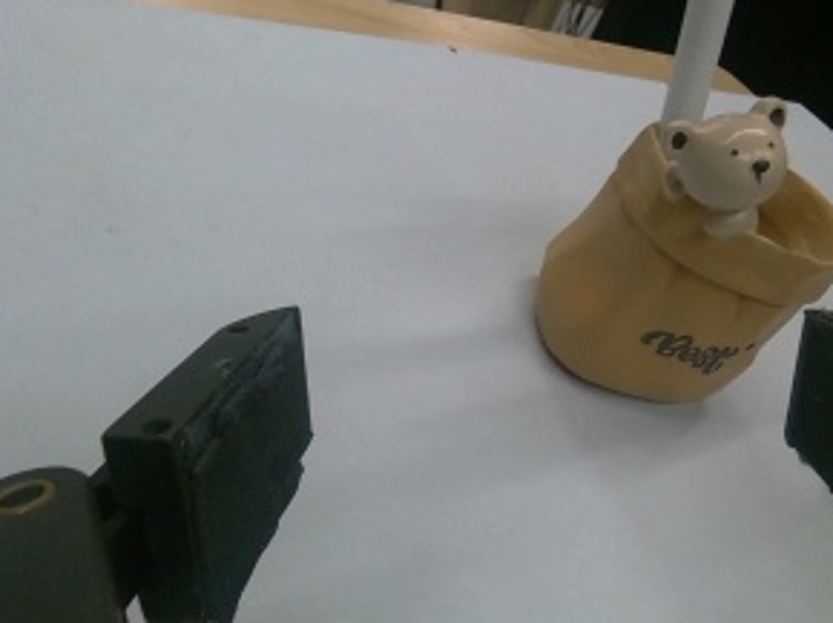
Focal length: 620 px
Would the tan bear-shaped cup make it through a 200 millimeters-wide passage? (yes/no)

Yes.

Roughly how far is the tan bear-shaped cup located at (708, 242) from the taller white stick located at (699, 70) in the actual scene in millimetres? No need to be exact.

56

